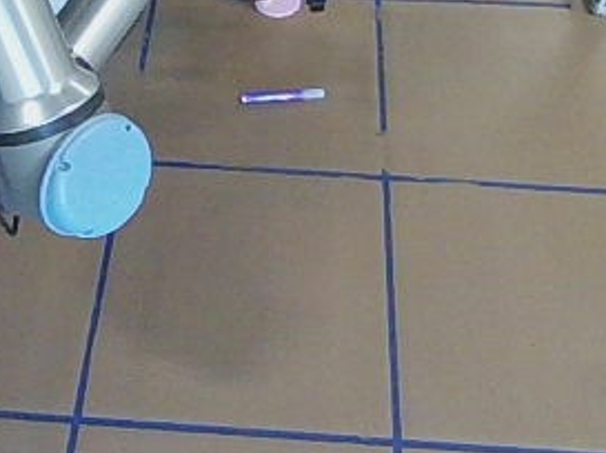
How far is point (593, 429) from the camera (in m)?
1.017
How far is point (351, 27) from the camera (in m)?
1.422
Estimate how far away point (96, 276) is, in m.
1.141
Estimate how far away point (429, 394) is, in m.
1.041
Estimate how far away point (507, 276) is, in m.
1.143
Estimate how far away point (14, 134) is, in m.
0.712
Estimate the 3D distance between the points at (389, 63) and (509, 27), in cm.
23.3
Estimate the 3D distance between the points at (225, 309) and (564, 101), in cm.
66.4
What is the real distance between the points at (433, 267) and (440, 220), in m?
0.081
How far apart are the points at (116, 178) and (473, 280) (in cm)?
60.4
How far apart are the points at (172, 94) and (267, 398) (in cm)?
53.3
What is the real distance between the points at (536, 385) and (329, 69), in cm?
59.5
